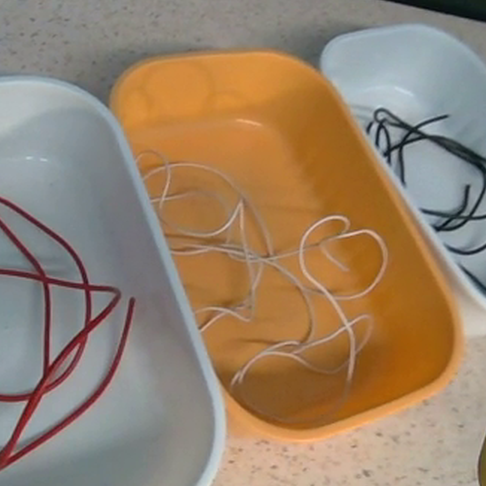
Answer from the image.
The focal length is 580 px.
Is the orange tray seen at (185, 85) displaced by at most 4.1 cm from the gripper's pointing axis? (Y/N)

Y.

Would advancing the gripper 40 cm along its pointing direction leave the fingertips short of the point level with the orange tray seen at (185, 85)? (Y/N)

N.

